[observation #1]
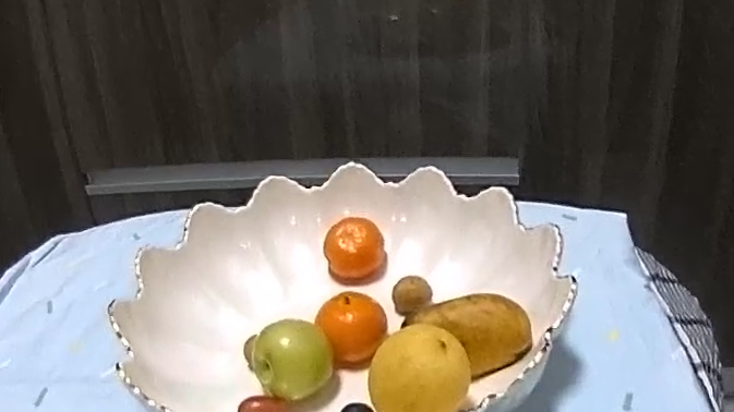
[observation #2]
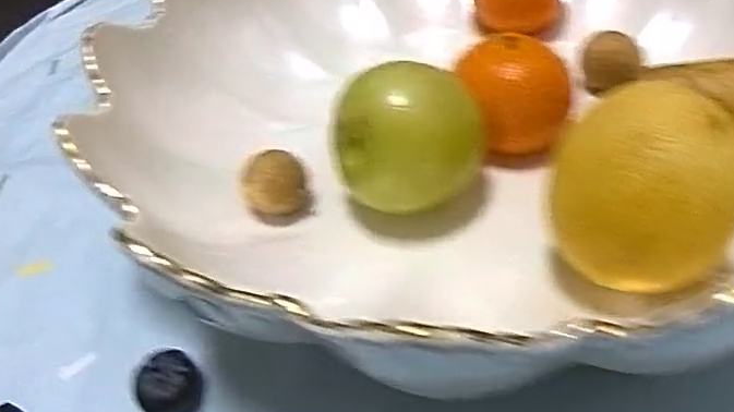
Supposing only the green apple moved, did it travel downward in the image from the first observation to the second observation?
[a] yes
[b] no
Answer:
b
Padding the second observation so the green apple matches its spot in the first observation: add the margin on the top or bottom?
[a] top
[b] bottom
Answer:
a
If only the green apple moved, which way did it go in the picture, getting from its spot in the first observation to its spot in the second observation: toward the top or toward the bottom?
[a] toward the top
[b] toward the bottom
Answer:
a
